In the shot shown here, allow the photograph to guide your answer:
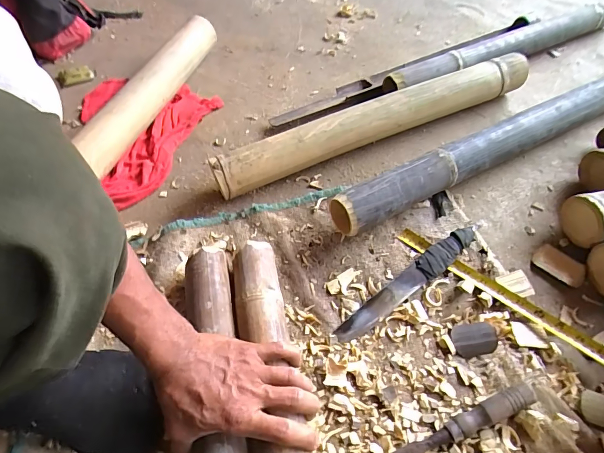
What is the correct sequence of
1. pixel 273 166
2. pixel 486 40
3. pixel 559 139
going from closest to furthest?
pixel 273 166 → pixel 559 139 → pixel 486 40

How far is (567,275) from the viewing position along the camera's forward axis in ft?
1.736

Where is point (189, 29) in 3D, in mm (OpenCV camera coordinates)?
(-223, -390, 737)

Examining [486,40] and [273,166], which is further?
[486,40]

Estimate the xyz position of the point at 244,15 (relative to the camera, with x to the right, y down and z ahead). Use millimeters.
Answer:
(-142, -519, 916)

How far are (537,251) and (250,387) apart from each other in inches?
17.97

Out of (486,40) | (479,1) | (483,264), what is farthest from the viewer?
(479,1)

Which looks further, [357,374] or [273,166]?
[273,166]

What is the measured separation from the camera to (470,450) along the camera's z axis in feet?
1.347

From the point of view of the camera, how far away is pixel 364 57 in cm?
82.0

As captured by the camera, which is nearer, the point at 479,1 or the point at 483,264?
the point at 483,264

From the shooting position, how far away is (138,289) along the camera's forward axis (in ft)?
1.100

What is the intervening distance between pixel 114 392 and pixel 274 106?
0.562 meters

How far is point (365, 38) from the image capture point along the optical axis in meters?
0.858

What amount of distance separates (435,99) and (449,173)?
0.168 meters

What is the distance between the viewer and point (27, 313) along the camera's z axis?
0.152m

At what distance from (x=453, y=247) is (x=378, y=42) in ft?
1.820

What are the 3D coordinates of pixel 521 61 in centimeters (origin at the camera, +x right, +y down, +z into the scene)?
(40.5, -30.5, 68.8)

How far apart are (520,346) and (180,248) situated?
0.478 meters

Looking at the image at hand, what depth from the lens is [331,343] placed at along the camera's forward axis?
48.1cm

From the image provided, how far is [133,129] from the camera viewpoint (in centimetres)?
66.8

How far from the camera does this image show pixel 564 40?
0.840m

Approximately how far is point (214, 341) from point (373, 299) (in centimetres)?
22.5
